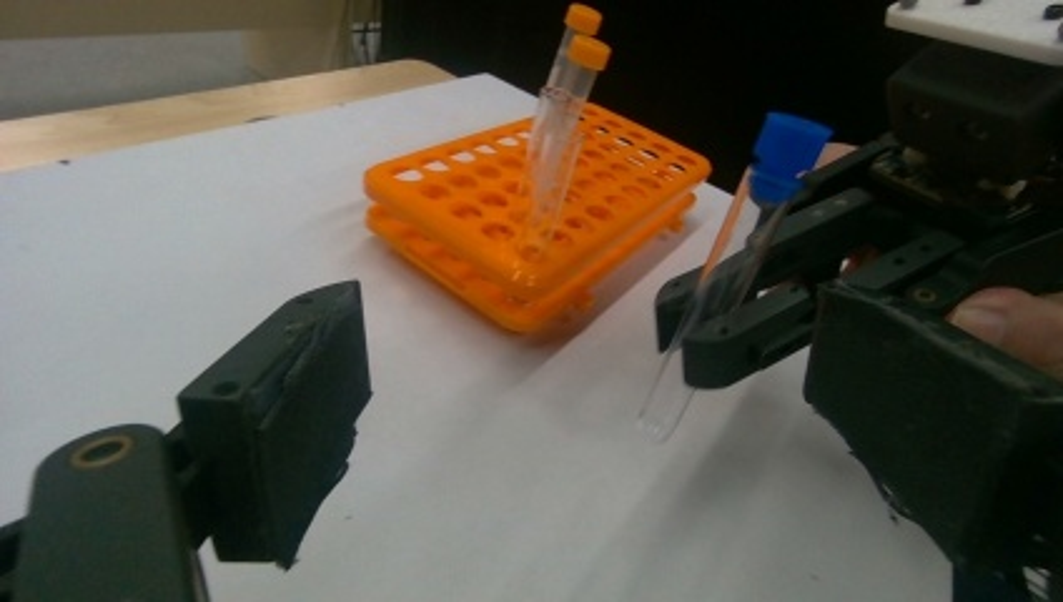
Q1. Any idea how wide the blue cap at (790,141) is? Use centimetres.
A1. Roughly 1.3 cm.

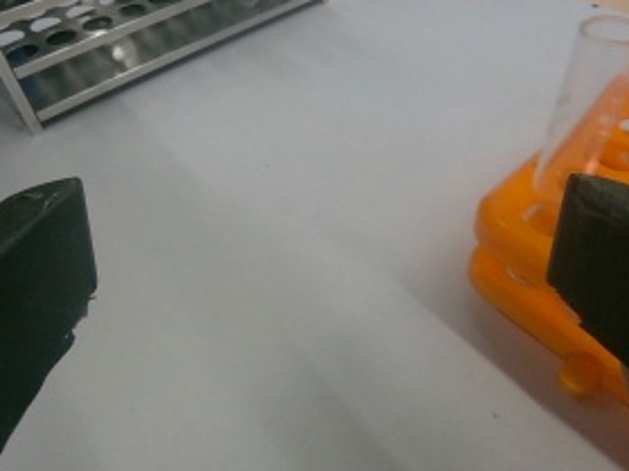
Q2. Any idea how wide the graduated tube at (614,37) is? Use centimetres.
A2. Roughly 1.6 cm.

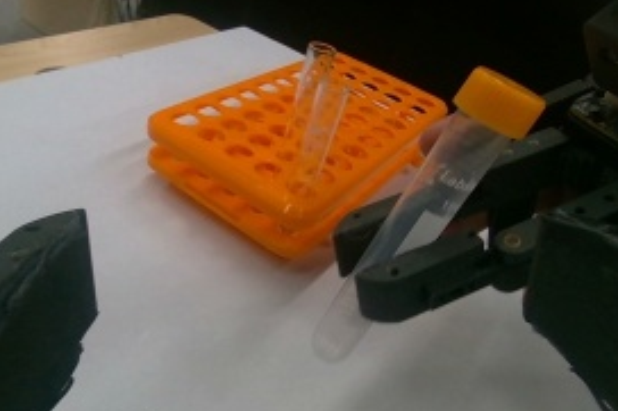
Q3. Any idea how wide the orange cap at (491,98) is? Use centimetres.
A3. Roughly 1.2 cm.

